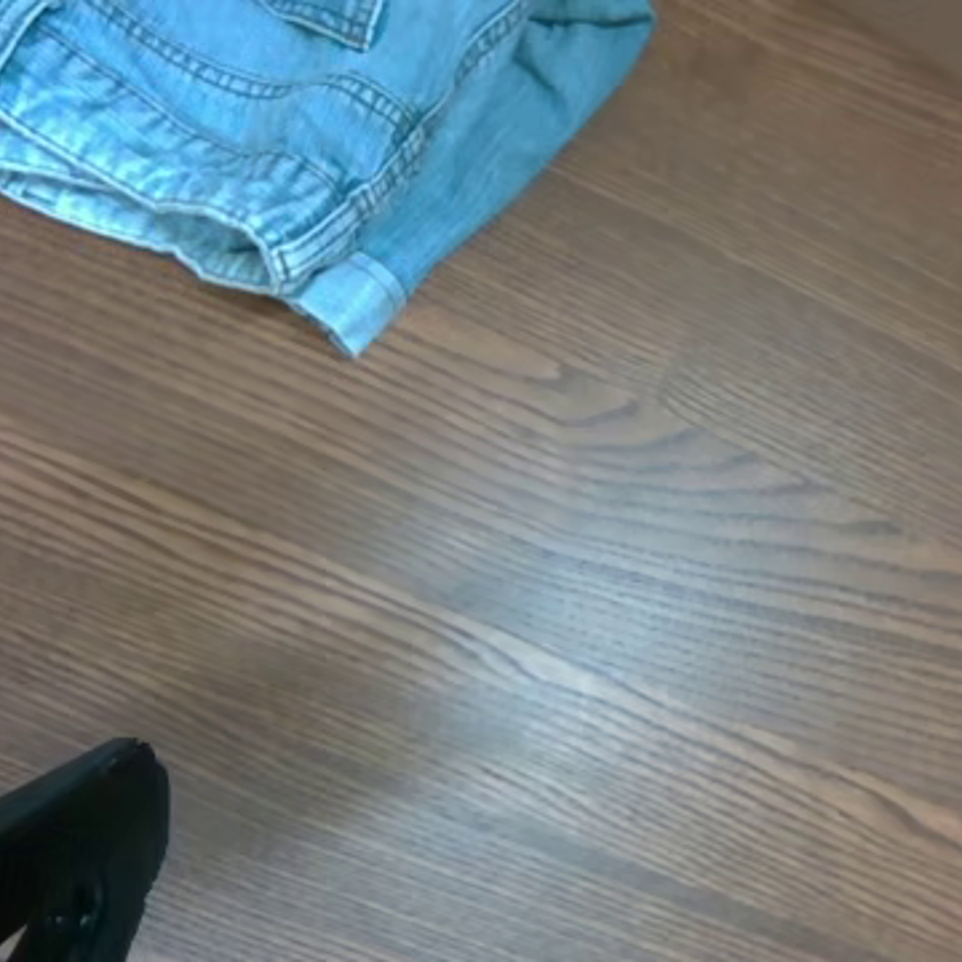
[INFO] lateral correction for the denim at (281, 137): Left.
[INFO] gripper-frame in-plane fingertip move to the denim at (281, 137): 4.5 inches left, 1.8 inches up.
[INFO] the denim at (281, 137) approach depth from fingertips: 10.9 inches.
